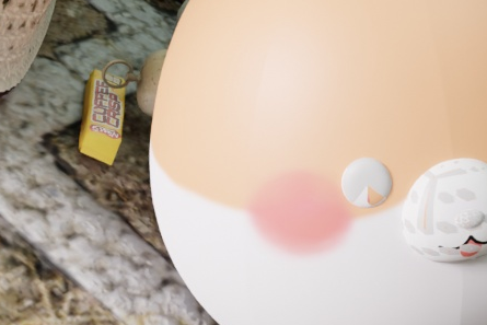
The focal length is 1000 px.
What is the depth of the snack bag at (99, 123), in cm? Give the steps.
Opposite edges: (103, 71), (93, 158)
Real size: about 5.8 cm
Size in the image = sqrt((103 - 93)^2 + (158 - 71)^2) = 88 px
Distance = focal length * real size / size in the image = 1000 * 5.8 / 88 = 65.9 cm
